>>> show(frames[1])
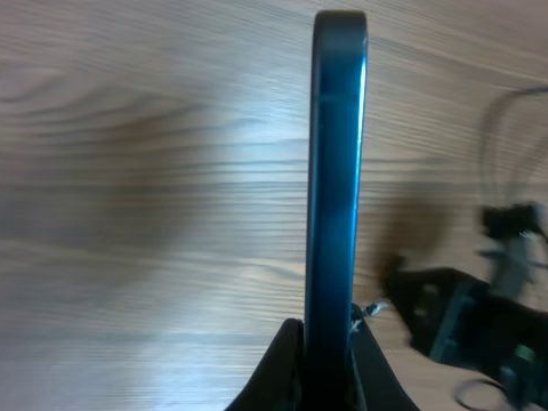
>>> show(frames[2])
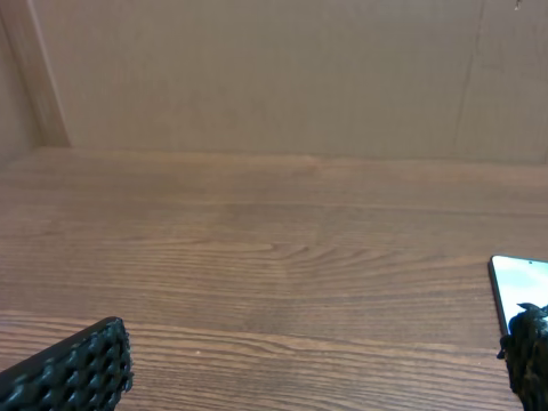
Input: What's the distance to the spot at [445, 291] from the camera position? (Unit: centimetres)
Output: roughly 33.0 cm
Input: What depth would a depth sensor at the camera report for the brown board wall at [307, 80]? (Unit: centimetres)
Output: roughly 56.6 cm
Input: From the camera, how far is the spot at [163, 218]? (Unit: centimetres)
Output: roughly 47.1 cm
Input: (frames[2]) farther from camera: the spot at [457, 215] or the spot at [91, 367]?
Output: the spot at [457, 215]
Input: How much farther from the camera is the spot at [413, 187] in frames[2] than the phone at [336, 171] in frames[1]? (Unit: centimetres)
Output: 44.0 cm
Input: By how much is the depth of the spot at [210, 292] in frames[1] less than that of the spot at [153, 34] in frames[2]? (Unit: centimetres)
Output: 25.1 cm
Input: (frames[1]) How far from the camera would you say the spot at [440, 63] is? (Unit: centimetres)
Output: roughly 33.7 cm
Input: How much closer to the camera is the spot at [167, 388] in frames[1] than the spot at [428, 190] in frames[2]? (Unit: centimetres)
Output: 16.5 cm
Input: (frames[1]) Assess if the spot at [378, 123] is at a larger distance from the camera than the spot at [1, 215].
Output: yes
